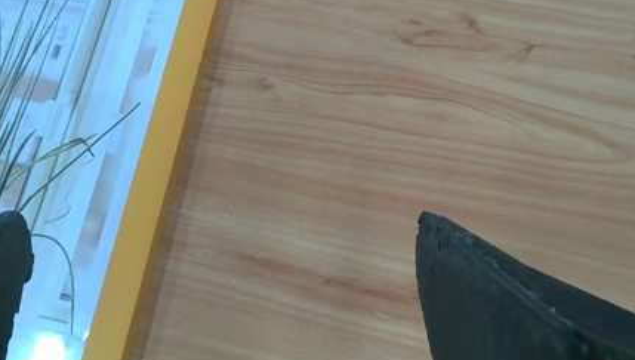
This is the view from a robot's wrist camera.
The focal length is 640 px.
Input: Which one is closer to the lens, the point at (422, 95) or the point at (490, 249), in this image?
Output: point at (490, 249)
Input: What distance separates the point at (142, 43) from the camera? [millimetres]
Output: 390
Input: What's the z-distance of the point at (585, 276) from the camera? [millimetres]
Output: 375
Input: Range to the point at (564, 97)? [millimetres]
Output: 411
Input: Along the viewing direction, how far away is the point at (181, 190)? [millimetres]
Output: 371
